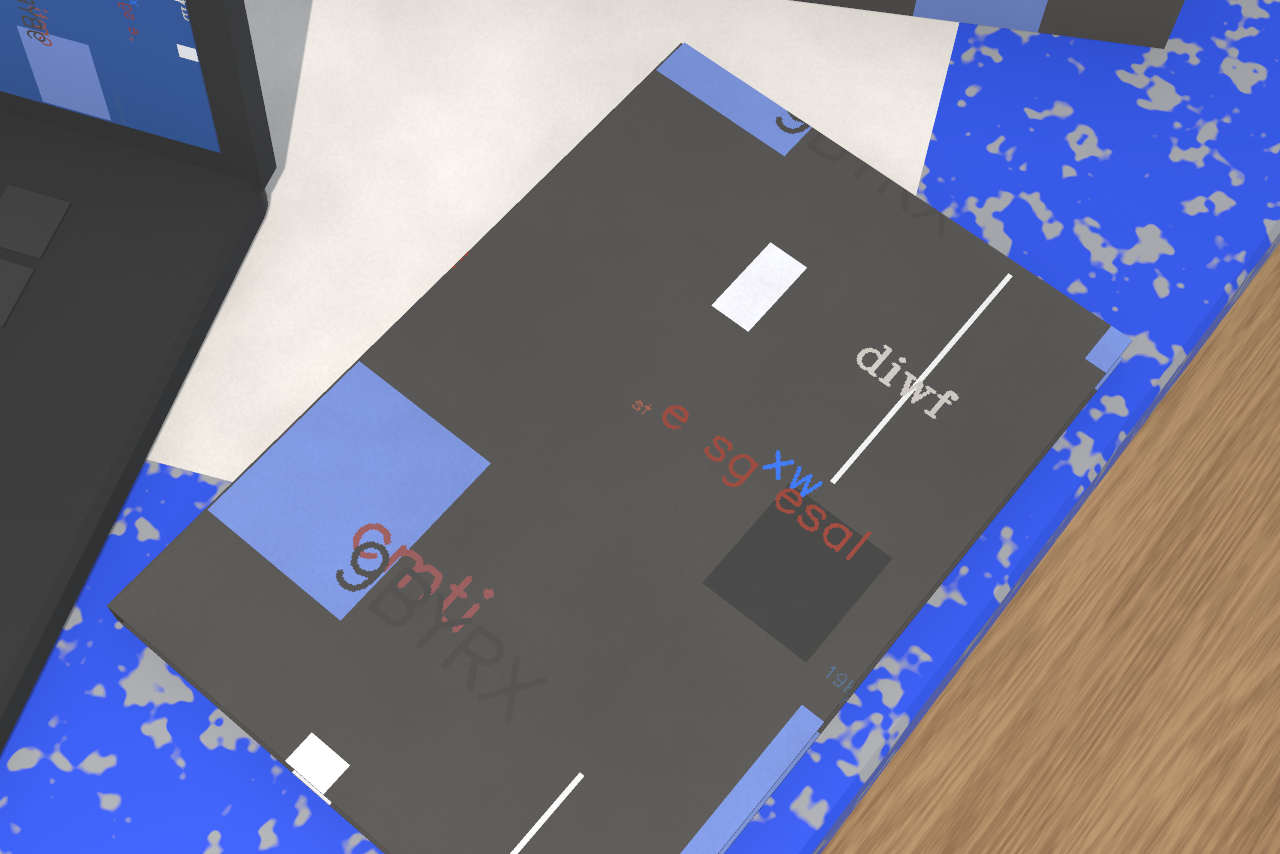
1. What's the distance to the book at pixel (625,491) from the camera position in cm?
Looks like 39.5 centimeters.
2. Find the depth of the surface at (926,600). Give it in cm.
Maybe 39.3 centimeters.
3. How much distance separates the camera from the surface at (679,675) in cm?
Depth: 37.6 centimeters.
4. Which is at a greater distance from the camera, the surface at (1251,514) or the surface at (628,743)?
I'd go with the surface at (1251,514).
